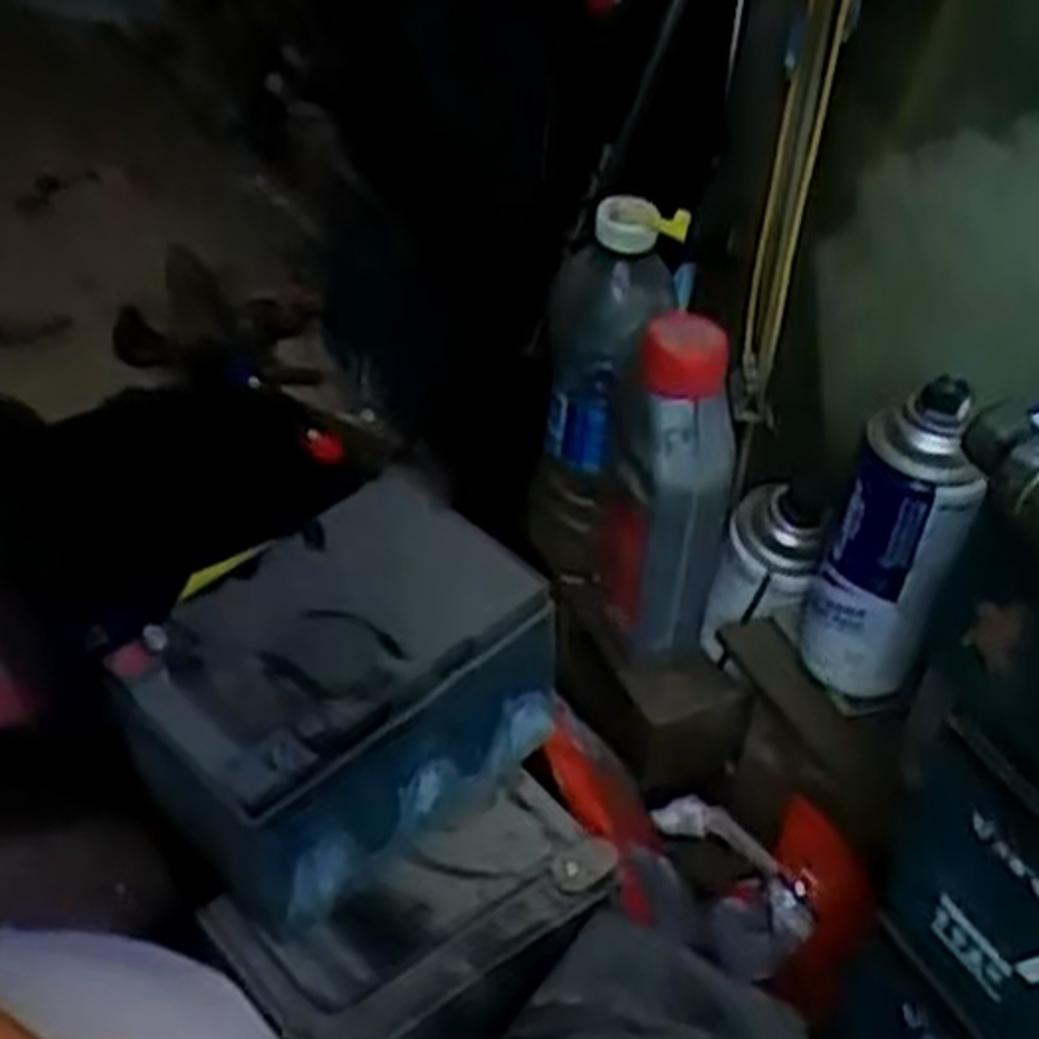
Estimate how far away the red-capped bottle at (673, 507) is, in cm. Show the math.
Endpoints: (695, 313), (637, 662)
True span ≈ 18.5 cm
Span in the image = √((695 - 637)² + (662 - 313)²) = 354 px
Focal length ≈ 1550 px
Depth = focal length · true span / span in the image = 1550 · 18.5 / 354 = 81.0 cm
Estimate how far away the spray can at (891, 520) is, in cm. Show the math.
Endpoints: (953, 377), (842, 704)
True span ≈ 16.3 cm
Span in the image = √((953 - 842)² + (704 - 377)²) = 345 px
Depth = focal length · true span / span in the image = 1550 · 16.3 / 345 = 73.2 cm
